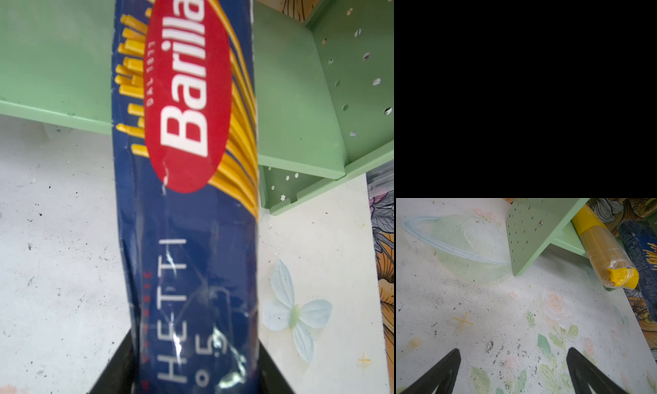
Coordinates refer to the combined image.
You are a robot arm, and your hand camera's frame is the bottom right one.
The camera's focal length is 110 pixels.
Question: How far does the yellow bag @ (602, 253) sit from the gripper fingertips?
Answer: Something like 22.8 cm.

